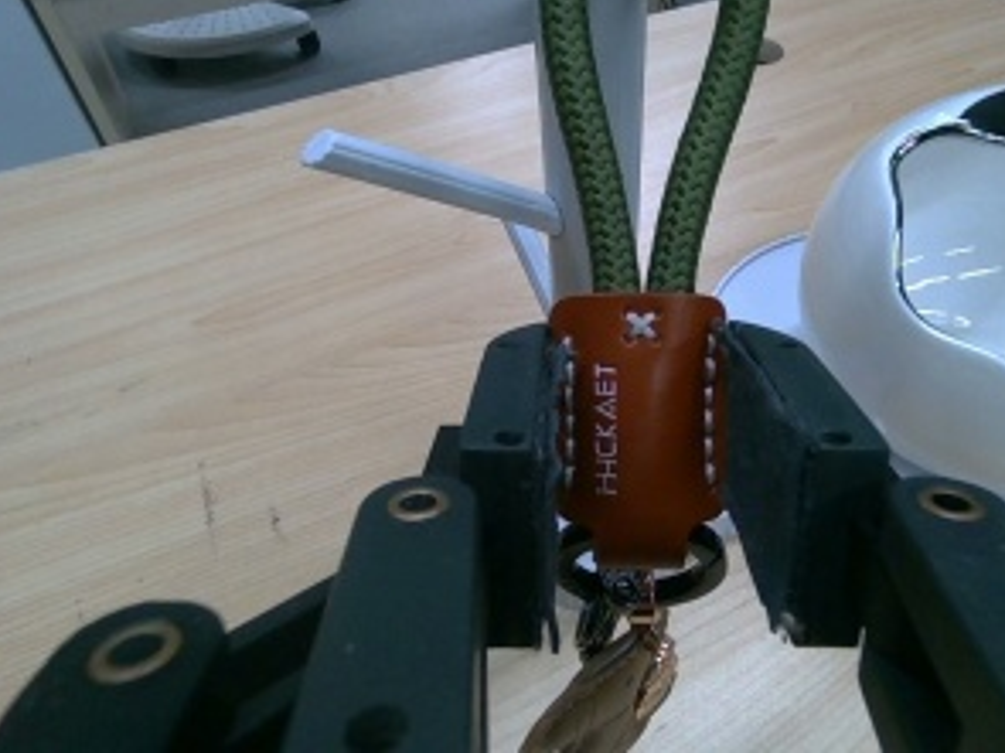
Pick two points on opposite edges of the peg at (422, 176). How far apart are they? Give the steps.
True size ≈ 4.6 cm
Edge pixels: (307, 144), (560, 216)
Size in pixels = √((560 − 307)² + (216 − 144)²) = 263 px
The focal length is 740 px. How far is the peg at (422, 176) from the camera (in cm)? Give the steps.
Distance from the camera = focal length × true size / size in pixels = 740 × 4.6 / 263 = 12.9 cm
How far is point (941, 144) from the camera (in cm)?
23.4
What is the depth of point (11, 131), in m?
1.375
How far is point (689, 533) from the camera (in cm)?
9.6
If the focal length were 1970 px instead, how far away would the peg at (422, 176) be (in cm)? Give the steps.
Distance from the camera = focal length × true size / size in pixels = 1970 × 4.6 / 263 = 34.5 cm
